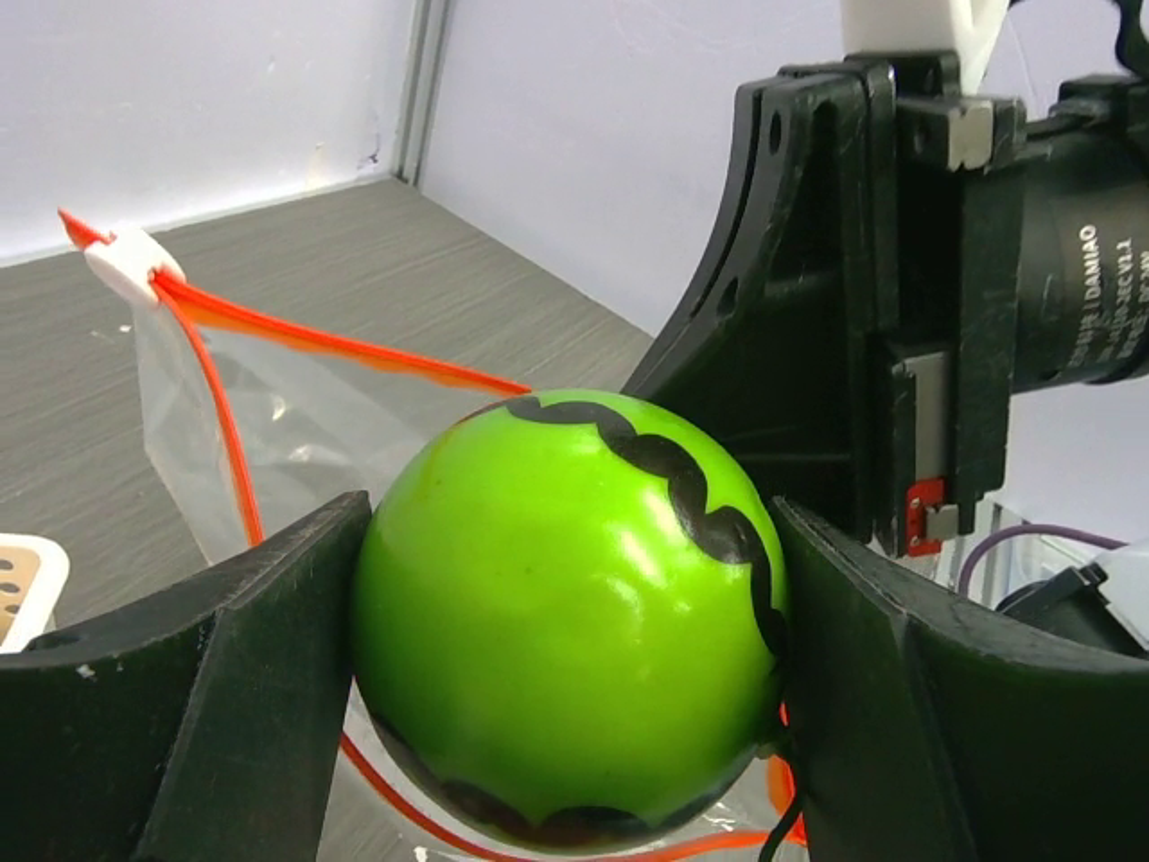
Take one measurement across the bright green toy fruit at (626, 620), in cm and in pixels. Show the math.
Real size ≈ 7.0 cm
Opposite edges: (354, 620), (787, 620)
Size in pixels = 787 − 354 = 433 px
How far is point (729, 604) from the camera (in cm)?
10.3
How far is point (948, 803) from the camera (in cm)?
7.4
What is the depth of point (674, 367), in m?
0.16
